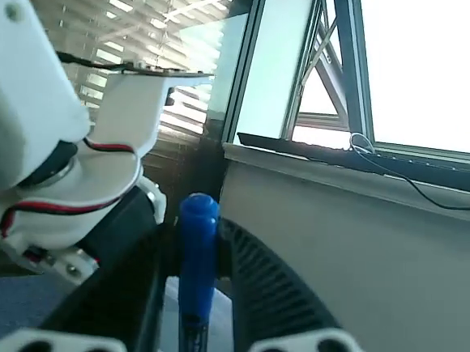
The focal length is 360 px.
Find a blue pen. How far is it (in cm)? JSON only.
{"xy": [197, 243], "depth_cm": 12.1}
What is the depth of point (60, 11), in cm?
59.9
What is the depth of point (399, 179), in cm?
51.3
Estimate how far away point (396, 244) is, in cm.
50.9
